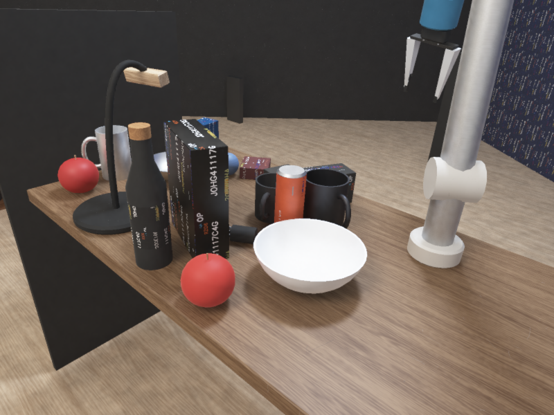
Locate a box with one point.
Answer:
(198, 187)

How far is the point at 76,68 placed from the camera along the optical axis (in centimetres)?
102.7

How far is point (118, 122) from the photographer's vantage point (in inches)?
45.85

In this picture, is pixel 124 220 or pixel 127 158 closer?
pixel 124 220

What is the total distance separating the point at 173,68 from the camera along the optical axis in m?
1.24

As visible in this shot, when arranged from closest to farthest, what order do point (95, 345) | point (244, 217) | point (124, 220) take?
1. point (124, 220)
2. point (244, 217)
3. point (95, 345)

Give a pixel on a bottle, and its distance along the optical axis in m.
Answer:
(147, 203), 0.591 m

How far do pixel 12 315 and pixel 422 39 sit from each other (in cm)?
164.6

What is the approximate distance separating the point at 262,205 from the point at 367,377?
364 millimetres

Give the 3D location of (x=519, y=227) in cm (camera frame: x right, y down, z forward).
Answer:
(139.9, 11.4, 230.6)

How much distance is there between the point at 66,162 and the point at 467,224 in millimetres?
2134

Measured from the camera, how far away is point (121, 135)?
908mm

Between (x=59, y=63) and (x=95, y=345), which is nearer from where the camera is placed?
(x=59, y=63)

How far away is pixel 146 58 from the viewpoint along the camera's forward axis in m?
1.16

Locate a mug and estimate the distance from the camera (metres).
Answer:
(327,197), 0.721 metres

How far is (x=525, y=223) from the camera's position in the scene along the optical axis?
2356mm

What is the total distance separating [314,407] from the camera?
17.41 inches

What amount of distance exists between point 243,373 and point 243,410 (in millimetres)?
813

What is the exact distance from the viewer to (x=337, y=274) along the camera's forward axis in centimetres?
64.9

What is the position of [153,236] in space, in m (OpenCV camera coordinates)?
(-0.192, 0.045, 0.619)
